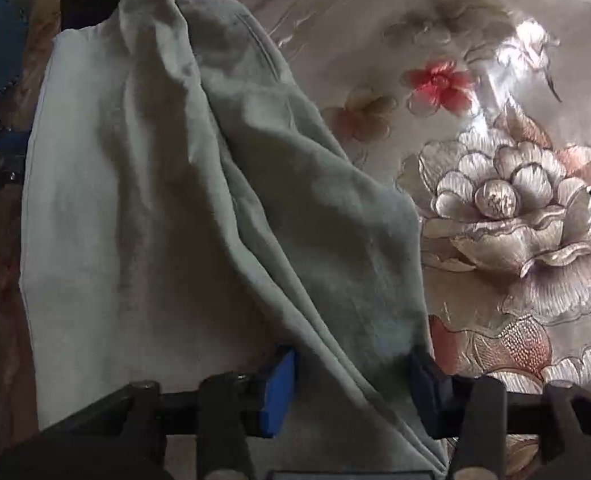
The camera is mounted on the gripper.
Q1. How far is it from the point at (7,244) over to the pants seen at (242,193)?
A1. 10.5 inches

Q2. What's the distance to the pants seen at (242,193) from the camera position?
A2. 6.8 inches

Q3. Identify the one closer to the camera: the point at (143,113) or the point at (123,350).
A3. the point at (123,350)

